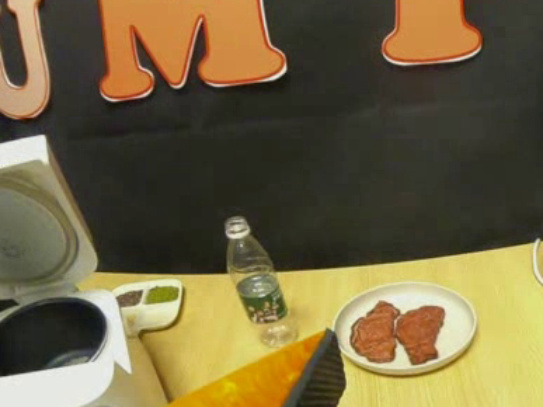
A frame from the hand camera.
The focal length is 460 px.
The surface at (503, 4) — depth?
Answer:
around 0.566 metres
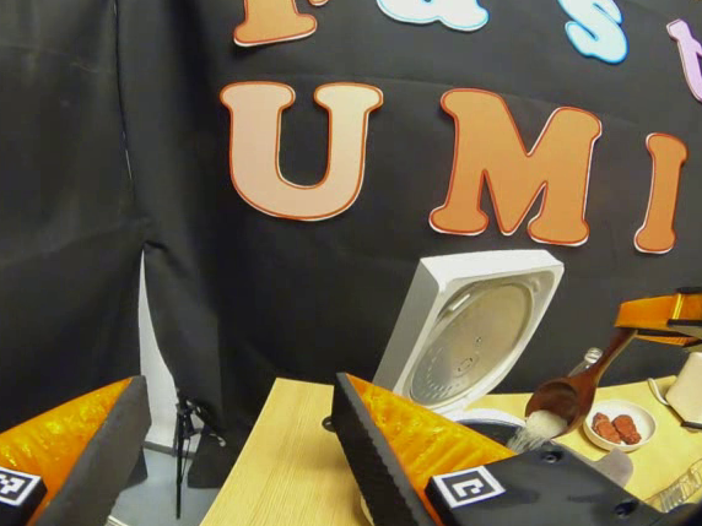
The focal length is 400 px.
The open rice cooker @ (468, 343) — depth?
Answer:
around 0.427 metres
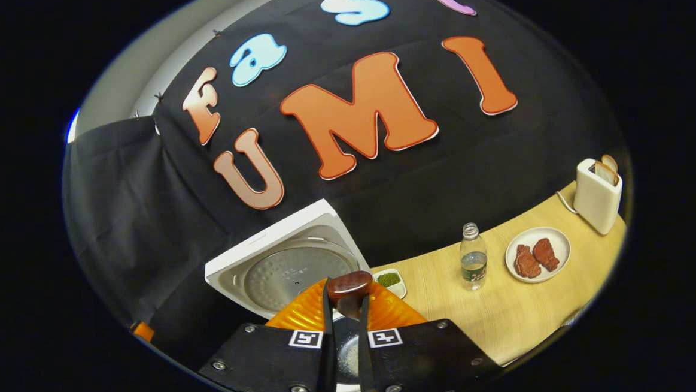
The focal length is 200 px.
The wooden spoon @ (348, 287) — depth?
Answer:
around 0.111 metres
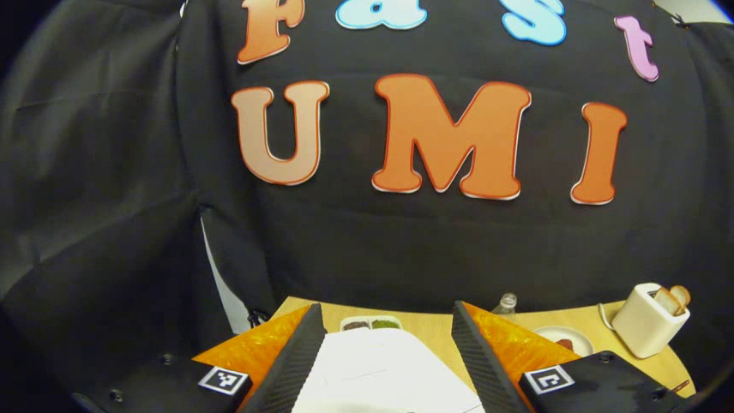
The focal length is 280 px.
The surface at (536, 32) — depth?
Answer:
around 0.443 metres
